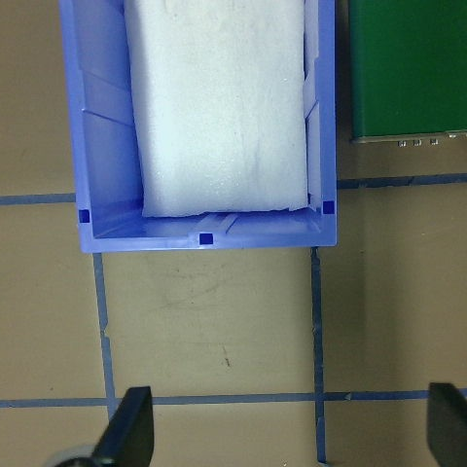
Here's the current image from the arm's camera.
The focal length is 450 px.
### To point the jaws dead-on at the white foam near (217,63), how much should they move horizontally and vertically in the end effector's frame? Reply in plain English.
Needs 48mm left and 190mm up to point at the white foam.

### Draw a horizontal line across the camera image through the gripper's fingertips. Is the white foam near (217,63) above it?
Yes.

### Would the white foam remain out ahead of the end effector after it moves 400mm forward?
no

